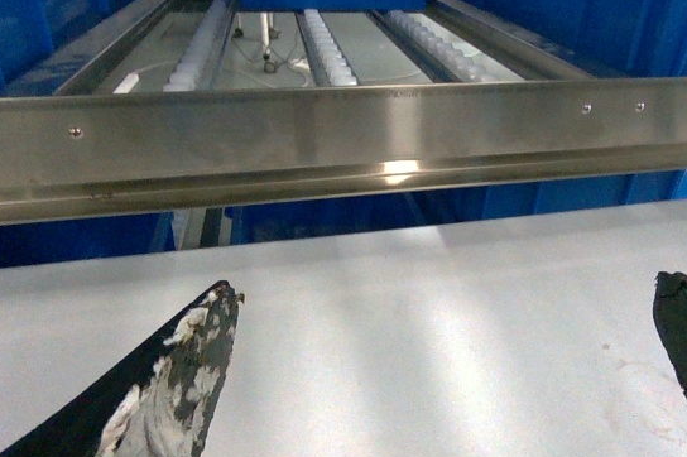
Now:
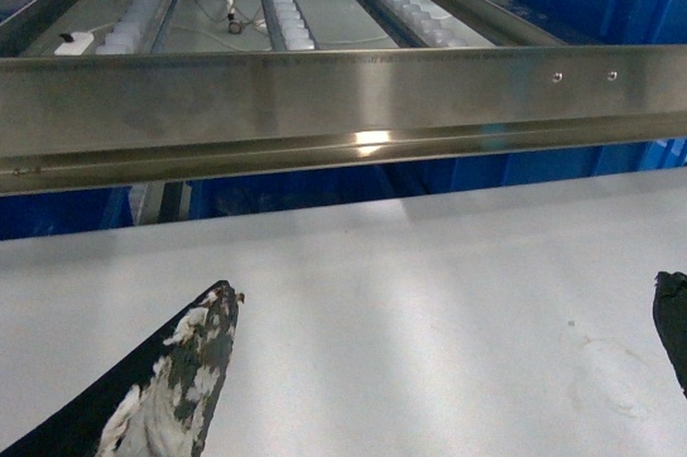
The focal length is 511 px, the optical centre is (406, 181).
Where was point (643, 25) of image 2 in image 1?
[668, 59]
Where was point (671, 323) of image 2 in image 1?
on the gripper
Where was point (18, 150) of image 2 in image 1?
[96, 177]
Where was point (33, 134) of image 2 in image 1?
[110, 162]
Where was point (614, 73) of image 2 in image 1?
[641, 105]
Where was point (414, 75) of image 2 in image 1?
[451, 107]
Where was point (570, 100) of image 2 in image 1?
[598, 130]
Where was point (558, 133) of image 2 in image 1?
[588, 162]
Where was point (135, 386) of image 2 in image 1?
on the gripper
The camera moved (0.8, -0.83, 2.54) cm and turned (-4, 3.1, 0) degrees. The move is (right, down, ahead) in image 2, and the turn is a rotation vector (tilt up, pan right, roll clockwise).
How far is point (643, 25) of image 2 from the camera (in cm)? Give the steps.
In image 1: (668, 59)
Lens distortion: small
Without the rotation = (668, 59) rotated by (4, -3.1, 0) degrees = (639, 24)
Shift in x = 639 − 643 = -4 px, too small to triangulate
Depth by eye ≈ 46.8 cm
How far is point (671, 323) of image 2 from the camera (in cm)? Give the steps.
In image 1: it moves with the camera, so can't triangulate
Depth by eye ≈ 10.0 cm
